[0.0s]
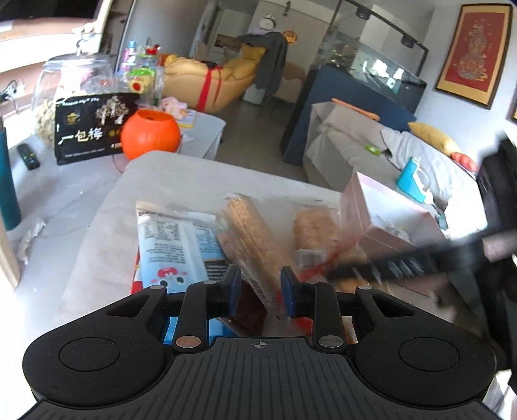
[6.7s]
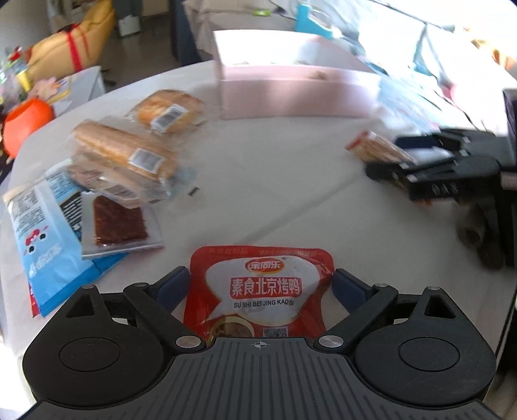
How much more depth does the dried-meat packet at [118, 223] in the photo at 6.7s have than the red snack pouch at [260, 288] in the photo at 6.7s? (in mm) 29
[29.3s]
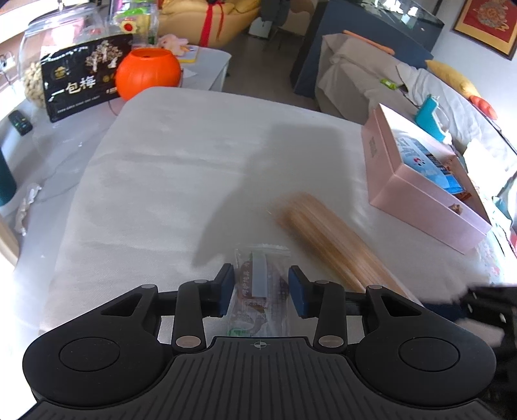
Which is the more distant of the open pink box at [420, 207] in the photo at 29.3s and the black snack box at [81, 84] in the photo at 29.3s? black snack box
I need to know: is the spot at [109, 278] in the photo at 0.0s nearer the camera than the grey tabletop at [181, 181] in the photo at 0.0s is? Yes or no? yes
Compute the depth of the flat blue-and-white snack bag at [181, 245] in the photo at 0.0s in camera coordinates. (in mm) 206
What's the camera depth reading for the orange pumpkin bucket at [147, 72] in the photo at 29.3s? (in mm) 388
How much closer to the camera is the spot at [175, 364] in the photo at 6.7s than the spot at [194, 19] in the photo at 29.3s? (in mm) 1102
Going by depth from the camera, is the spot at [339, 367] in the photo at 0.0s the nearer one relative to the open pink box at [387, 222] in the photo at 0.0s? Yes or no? yes
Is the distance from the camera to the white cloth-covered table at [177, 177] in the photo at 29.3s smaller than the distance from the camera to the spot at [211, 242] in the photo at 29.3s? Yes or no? no
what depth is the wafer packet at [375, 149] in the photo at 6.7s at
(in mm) 222
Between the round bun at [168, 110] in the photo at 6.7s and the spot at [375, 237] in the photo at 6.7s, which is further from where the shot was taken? round bun at [168, 110] in the photo at 6.7s
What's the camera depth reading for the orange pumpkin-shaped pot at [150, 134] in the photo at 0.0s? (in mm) 485
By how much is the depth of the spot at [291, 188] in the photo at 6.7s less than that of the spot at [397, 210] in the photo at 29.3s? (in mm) 51
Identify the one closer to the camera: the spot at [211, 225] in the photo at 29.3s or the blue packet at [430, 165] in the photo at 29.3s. spot at [211, 225] in the photo at 29.3s
